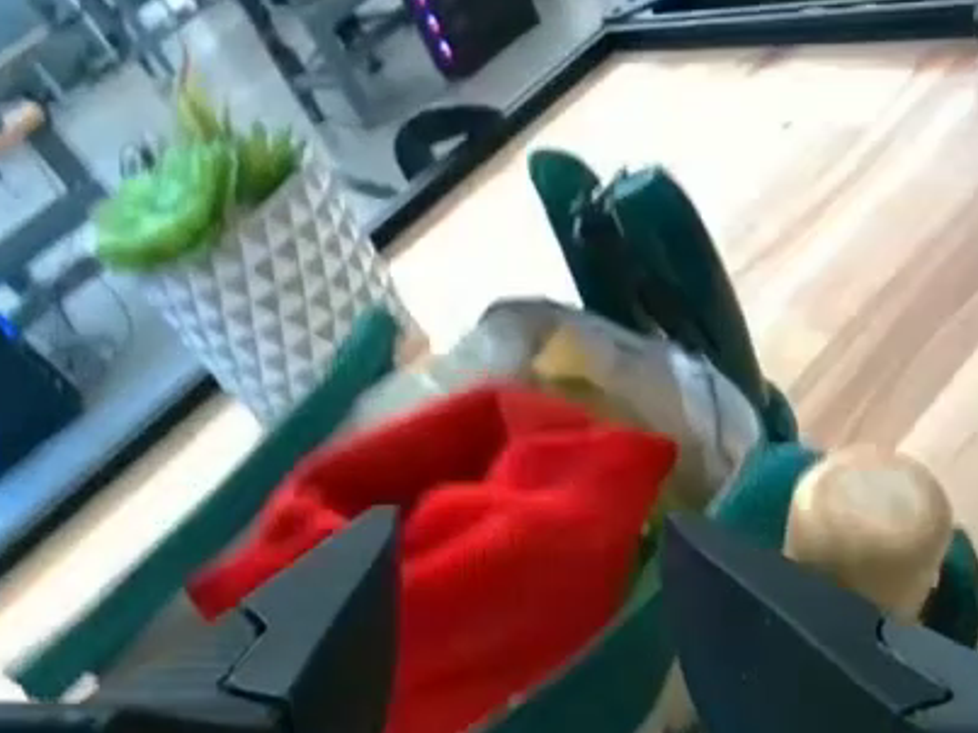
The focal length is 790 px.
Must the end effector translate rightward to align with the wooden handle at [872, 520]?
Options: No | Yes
Yes
